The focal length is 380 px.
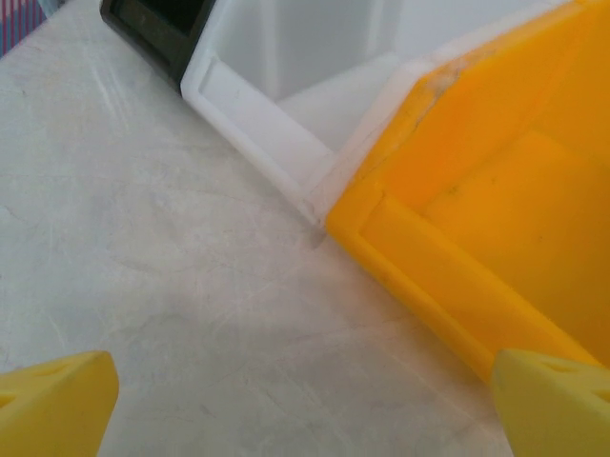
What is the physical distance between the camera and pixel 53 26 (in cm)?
31.5

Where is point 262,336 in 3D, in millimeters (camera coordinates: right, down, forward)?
(-15, 44, 155)

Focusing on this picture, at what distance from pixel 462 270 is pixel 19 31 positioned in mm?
462

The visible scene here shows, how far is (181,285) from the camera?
0.552ft

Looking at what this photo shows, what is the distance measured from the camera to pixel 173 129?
0.768 ft

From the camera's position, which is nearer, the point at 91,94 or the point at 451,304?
the point at 451,304

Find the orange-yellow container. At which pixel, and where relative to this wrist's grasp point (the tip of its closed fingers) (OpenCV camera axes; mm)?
(496, 210), offset (102, -45, 102)

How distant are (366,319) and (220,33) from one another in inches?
6.33

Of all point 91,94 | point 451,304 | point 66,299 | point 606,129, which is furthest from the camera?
point 91,94

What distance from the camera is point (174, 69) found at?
0.21m

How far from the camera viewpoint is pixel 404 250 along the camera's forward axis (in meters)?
0.14

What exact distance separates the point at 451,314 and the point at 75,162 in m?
0.21

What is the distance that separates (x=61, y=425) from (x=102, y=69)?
275mm

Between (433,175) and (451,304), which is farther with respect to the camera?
(433,175)

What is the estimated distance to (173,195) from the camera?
0.20 metres

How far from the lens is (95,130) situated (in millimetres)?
233

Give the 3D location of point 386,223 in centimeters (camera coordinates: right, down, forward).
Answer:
(3.2, -0.2, 13.7)

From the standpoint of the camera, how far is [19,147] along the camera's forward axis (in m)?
0.22
